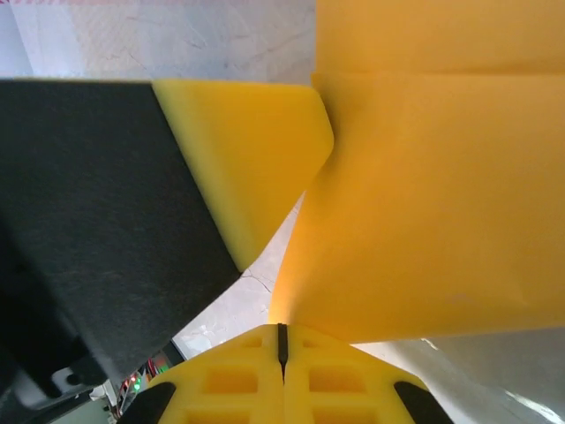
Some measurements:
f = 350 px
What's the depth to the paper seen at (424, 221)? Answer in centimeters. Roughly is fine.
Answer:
approximately 7 cm
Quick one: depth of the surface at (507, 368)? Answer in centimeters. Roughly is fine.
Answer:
approximately 7 cm
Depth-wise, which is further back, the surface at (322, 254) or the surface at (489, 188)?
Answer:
the surface at (322, 254)
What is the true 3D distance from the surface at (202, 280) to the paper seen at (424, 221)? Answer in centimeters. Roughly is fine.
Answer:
approximately 4 cm
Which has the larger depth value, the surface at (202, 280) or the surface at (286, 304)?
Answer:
the surface at (286, 304)
